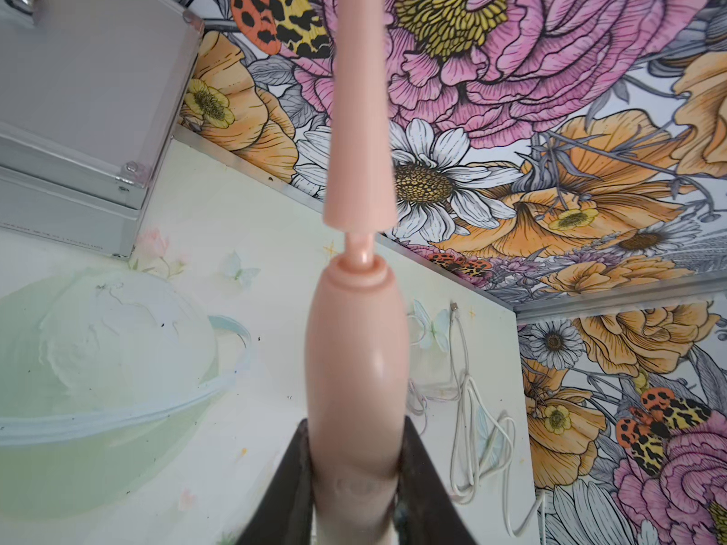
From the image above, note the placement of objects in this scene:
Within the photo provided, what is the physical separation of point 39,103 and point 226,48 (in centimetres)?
18.2

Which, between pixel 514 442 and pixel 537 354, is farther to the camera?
pixel 537 354

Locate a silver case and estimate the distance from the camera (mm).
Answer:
(40, 118), 164 mm

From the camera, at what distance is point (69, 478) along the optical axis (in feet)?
0.820

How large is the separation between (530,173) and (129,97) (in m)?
0.431

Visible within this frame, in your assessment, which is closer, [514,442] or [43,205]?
[43,205]

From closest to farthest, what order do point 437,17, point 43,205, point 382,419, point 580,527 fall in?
point 382,419 → point 43,205 → point 437,17 → point 580,527

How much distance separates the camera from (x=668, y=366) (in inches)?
24.27

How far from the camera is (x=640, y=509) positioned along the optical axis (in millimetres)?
593

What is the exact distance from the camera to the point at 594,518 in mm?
639

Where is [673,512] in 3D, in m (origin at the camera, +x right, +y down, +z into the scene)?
(0.545, 0.395, 0.561)

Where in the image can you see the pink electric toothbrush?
[354,358]

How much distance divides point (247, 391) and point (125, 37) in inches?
12.52

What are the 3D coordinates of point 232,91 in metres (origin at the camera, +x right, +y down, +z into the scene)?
(-0.148, -0.191, 0.338)

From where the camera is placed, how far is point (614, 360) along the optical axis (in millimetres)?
684

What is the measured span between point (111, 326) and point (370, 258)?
33.2 centimetres

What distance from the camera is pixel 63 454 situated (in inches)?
9.85

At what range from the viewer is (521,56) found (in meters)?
0.279

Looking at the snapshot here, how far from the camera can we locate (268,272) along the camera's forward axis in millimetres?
403
